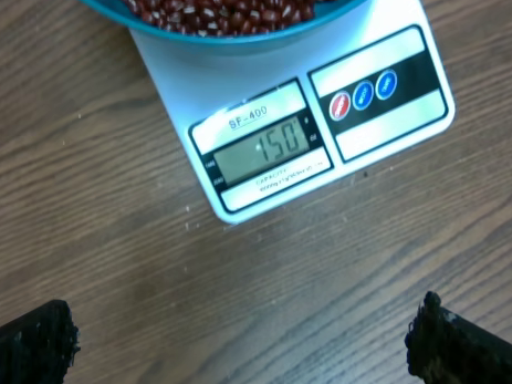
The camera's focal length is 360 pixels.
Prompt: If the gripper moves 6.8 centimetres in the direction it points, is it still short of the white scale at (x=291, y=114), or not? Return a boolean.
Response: True

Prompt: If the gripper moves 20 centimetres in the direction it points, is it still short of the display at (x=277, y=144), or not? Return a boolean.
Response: False

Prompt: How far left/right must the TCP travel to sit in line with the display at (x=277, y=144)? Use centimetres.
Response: right by 1.6

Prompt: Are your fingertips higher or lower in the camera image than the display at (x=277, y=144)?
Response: Lower

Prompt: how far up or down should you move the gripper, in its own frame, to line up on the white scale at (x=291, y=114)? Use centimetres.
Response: up by 2.3

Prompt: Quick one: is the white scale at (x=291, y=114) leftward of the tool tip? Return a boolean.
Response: False

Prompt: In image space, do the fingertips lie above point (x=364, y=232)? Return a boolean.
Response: False

